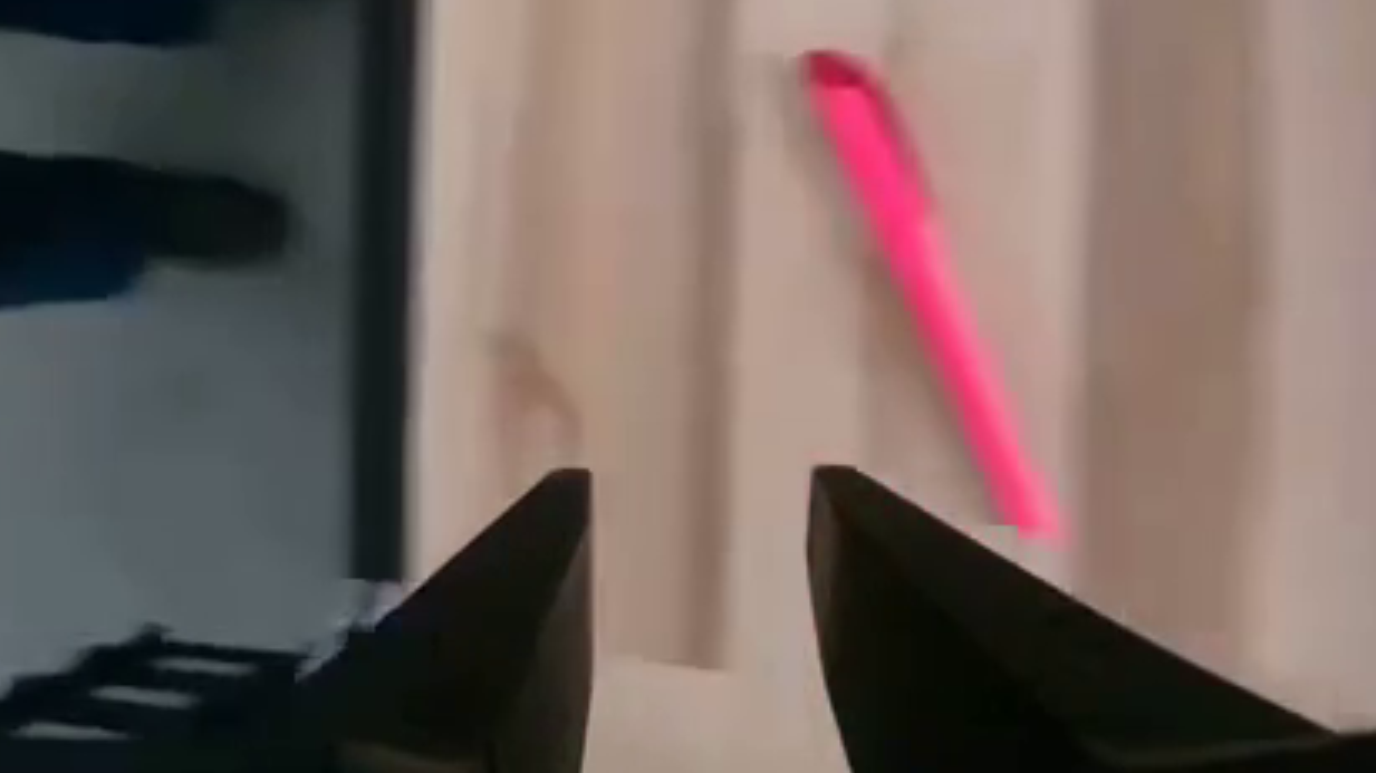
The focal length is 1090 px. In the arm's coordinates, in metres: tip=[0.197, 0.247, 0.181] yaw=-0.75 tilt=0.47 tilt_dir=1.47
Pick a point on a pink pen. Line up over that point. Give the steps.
Pink pen: pixel (882, 172)
Going straight down, the gripper lands at: (861, 402)
Gap right in the picture ≈ 0.007 m
Gap up in the picture ≈ 0.061 m
Picture right, in the arm's axes = (cos(yaw), sin(yaw)) = (cos(-0.75), sin(-0.75)) = (0.732, -0.682)
Picture up, in the arm's axes = (-sin(yaw), cos(yaw)) = (0.682, 0.732)
Move = gap right * picture right + gap up * picture up = 0.007 * (0.732, -0.682) + 0.061 * (0.682, 0.732) = (0.047, 0.040) m
Goal = tip + move = (0.197, 0.247) + (0.047, 0.040) = (0.244, 0.287) m
Length of the move = sqrt(0.047^2 + 0.040^2) = 0.062 m
Lined up already (within 0.02 m)? 0.062 >= 0.02, so no
